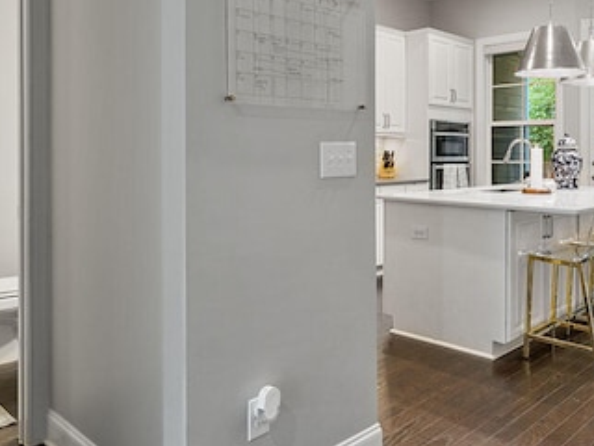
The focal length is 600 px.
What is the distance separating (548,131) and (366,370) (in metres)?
4.56

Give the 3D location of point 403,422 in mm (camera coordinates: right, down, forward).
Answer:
(459, 835, 2586)

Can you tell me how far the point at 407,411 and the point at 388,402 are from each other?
0.13 m

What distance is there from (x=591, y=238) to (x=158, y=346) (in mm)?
2717

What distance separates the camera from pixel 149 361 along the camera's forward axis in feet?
6.25

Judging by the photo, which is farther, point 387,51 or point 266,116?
point 387,51

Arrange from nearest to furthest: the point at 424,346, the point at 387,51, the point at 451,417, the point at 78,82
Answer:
the point at 78,82 < the point at 451,417 < the point at 424,346 < the point at 387,51

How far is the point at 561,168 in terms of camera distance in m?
4.13

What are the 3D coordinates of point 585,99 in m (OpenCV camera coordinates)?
(2.78, -1.18, 5.37)

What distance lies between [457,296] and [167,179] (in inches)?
86.1

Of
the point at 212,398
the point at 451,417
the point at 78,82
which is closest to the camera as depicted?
the point at 212,398

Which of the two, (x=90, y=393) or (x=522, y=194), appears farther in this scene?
(x=522, y=194)

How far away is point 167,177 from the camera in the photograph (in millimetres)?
1708

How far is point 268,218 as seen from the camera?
184 cm

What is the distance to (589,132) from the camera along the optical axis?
541 centimetres

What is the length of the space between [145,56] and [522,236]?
2.28 metres

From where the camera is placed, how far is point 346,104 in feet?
6.58

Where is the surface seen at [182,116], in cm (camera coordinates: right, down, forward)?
(-30, -29, 163)

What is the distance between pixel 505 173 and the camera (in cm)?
625

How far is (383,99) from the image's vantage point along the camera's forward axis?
19.1 ft

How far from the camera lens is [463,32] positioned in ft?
20.7

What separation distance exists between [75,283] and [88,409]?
0.44 meters

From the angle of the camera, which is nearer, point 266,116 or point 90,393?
point 266,116
